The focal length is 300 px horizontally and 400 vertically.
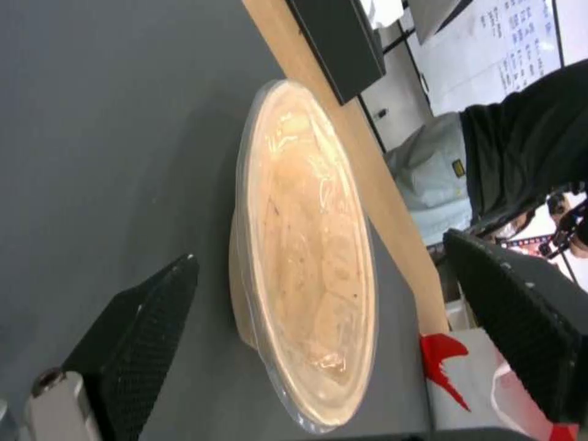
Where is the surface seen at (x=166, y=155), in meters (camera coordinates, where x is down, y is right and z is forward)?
(-0.038, -0.092, 0.215)

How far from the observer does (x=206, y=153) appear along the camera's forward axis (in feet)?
0.819

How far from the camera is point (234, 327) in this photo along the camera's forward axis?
225mm

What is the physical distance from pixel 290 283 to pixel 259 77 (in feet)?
0.681

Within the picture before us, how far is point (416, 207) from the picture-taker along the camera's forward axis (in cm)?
120.6

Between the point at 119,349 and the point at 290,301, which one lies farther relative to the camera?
the point at 290,301

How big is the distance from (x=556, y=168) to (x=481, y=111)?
28.7 centimetres

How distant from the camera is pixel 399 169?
1249 millimetres

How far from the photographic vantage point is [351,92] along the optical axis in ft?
1.849

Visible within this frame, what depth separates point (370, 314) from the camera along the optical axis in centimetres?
24.4

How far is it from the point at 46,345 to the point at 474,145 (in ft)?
4.145

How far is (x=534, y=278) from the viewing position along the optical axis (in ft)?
0.274

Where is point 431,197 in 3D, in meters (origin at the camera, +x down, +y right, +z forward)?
(-0.083, 0.543, 1.171)

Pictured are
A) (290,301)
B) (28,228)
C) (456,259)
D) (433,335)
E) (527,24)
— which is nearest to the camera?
(456,259)

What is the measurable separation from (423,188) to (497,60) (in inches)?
74.86

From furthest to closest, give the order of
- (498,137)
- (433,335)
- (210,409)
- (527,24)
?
(527,24)
(498,137)
(433,335)
(210,409)

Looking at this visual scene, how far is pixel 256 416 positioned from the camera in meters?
0.219

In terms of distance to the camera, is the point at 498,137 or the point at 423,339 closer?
the point at 423,339

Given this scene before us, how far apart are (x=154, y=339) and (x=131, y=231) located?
0.109 meters

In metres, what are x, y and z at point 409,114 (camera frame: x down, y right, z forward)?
(-0.789, 1.097, 2.817)

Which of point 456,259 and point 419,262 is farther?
point 419,262

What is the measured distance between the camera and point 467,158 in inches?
43.29

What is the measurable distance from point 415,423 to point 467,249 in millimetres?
475
